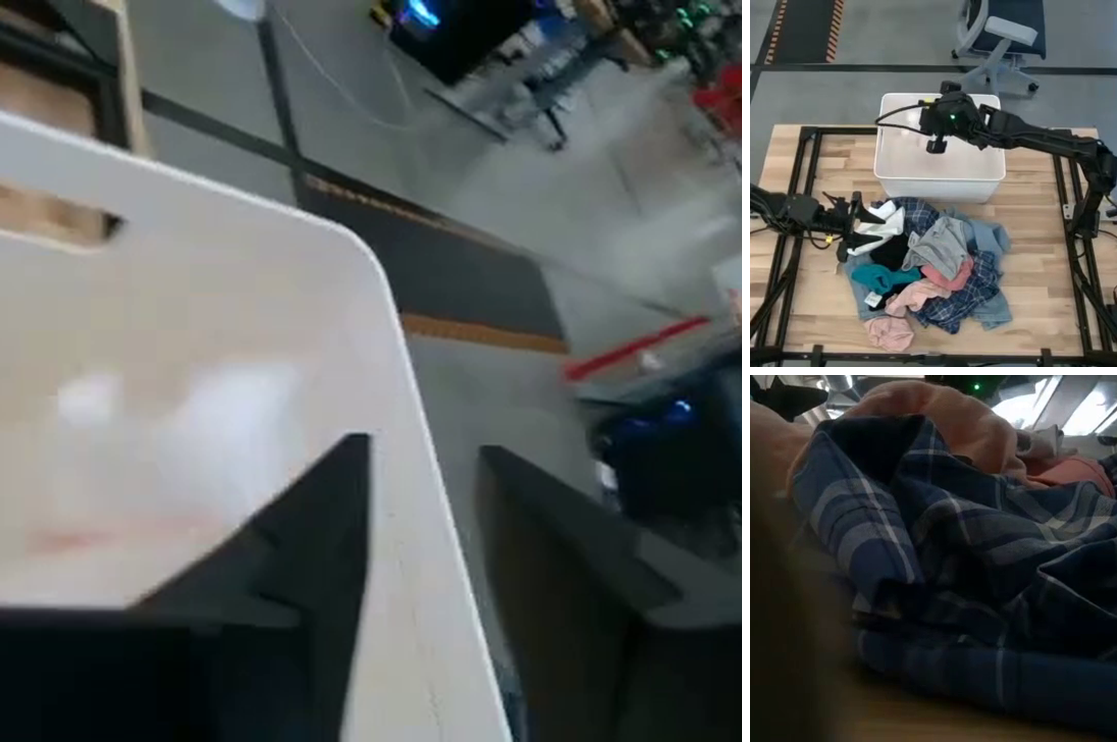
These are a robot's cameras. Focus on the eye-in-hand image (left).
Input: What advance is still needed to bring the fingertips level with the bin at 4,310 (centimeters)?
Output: 16.5 centimeters
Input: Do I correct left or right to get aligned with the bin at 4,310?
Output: left
